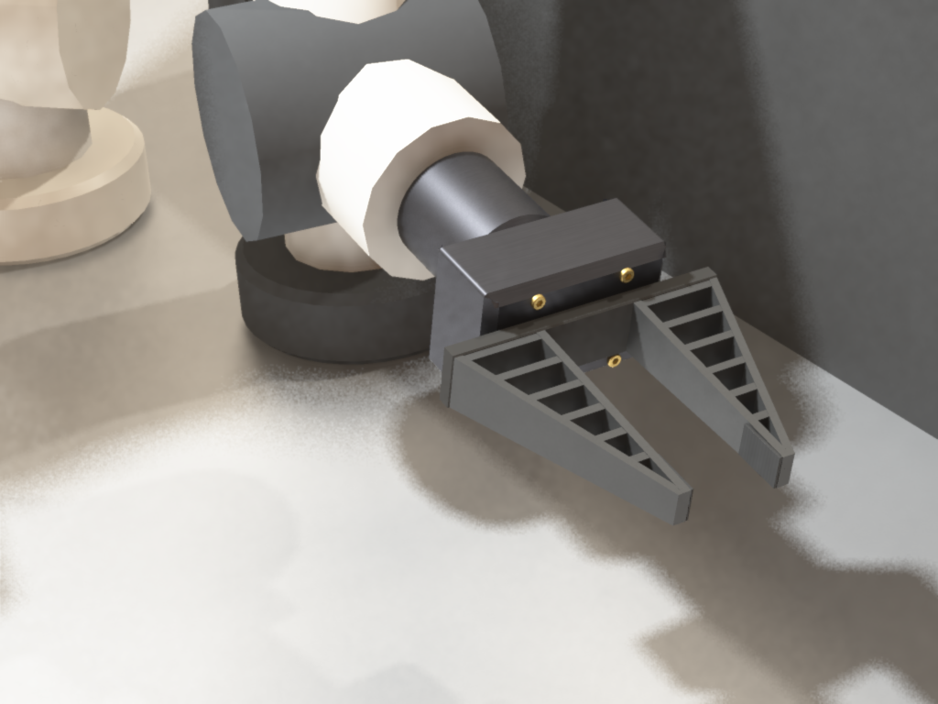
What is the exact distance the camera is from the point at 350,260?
39.57 inches

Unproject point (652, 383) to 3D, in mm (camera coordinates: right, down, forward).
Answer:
(77, 13, 982)

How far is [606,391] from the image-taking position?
38.50 inches

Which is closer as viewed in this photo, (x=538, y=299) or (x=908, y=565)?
(x=538, y=299)

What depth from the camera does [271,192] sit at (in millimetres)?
811

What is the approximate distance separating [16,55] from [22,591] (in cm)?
29.2

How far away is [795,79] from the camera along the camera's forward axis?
93.5 cm

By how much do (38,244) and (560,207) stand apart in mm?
249

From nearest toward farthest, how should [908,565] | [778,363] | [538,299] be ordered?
[538,299] < [908,565] < [778,363]

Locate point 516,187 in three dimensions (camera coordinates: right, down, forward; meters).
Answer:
(0.016, -0.055, 0.784)

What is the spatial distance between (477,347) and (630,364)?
0.280 metres

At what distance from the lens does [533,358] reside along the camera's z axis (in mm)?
735

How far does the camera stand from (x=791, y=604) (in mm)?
844

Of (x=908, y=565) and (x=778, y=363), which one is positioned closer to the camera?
(x=908, y=565)

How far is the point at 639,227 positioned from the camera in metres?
0.762

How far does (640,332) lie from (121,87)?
60.2 cm

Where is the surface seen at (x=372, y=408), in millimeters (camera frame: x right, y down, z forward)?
(-40, 24, 977)

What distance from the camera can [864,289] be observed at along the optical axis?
94.1 cm

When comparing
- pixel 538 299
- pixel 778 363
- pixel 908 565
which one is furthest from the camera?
pixel 778 363

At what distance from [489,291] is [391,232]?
0.277 ft

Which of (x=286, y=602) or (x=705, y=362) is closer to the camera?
(x=705, y=362)

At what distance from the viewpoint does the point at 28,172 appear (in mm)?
1108

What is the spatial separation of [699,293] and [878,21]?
0.584 ft
